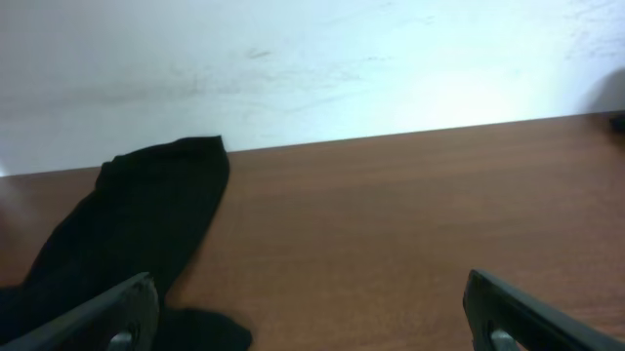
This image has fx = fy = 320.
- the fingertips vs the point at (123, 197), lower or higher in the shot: lower
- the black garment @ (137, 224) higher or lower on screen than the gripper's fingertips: higher
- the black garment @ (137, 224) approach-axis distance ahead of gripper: 11.1 inches
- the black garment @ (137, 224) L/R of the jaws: left
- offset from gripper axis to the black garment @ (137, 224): left 9.4 inches / down 6.9 inches
